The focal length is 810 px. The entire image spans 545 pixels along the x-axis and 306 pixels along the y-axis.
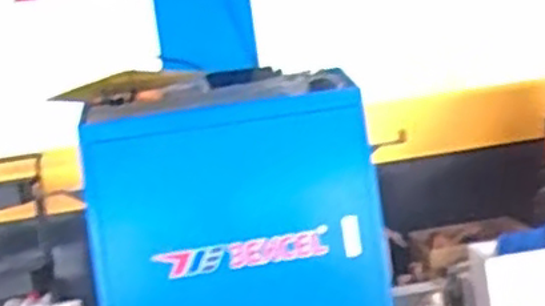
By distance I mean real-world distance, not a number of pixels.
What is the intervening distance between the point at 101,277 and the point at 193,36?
62.6cm

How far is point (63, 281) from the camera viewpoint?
280.1cm

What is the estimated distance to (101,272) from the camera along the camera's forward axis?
1.642 m

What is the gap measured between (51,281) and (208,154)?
4.246 feet

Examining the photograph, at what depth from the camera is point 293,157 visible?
1.691 meters

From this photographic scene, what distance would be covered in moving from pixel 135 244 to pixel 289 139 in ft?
1.236

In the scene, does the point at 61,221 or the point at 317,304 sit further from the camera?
the point at 61,221

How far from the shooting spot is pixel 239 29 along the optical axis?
1.951 meters

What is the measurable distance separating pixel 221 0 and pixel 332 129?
1.556 ft

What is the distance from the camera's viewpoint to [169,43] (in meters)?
1.948

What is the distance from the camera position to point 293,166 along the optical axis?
5.550 feet

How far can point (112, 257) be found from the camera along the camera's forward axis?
1.645m

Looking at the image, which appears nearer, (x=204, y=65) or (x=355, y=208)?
(x=355, y=208)

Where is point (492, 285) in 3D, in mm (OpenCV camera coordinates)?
(562, 338, 2100)

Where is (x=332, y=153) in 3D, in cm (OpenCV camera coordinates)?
(12.3, 0.1, 168.4)

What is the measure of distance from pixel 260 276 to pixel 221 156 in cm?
25.5

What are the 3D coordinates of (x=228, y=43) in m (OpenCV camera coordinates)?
(-0.107, -0.266, 1.962)

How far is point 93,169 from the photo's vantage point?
5.293ft

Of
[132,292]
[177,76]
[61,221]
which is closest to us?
[132,292]

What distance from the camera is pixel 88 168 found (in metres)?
1.612

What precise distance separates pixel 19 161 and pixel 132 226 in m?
1.301

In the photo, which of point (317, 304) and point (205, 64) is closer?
point (317, 304)

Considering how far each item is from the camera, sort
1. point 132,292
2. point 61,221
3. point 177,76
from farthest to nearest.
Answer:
point 61,221, point 177,76, point 132,292
